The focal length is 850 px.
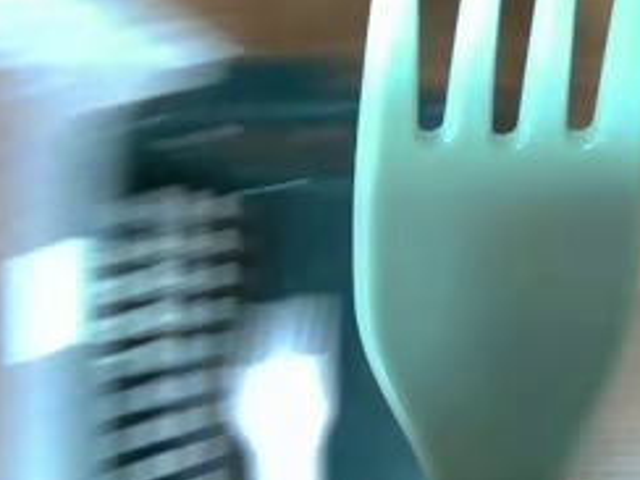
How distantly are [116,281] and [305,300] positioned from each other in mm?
75

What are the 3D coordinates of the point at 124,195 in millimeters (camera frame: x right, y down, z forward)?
(-59, -14, 282)

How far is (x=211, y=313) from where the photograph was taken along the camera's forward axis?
0.320m

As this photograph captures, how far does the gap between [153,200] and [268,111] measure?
0.049m

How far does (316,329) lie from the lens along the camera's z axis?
32.8cm

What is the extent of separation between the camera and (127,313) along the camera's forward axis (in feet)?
0.939

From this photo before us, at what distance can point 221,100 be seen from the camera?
0.893ft

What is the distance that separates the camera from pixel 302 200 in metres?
0.333

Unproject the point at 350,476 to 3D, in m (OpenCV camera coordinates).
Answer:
(0.012, 0.089, 0.322)

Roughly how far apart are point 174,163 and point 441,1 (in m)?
0.114

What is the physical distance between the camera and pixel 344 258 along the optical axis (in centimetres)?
32.6

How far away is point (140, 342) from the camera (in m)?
0.290

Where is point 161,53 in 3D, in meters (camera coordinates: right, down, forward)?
(-0.057, -0.069, 0.335)

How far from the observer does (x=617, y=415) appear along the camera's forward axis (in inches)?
11.24

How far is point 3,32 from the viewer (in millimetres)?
346
